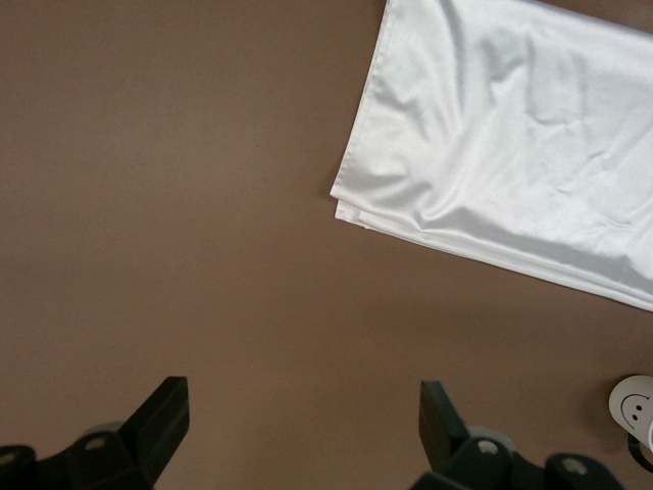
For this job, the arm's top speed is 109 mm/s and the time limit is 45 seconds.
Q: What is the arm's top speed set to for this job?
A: The arm's top speed is set to 109 mm/s.
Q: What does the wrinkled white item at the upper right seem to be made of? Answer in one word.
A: Fabric
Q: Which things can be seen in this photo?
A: A folded white cloth, part of a white mug with a smiley face, and two black gripper fingers are on view over a brown surface.
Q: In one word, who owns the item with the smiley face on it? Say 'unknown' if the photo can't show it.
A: Unknown
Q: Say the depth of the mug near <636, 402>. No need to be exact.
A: It's 0.55 m away.
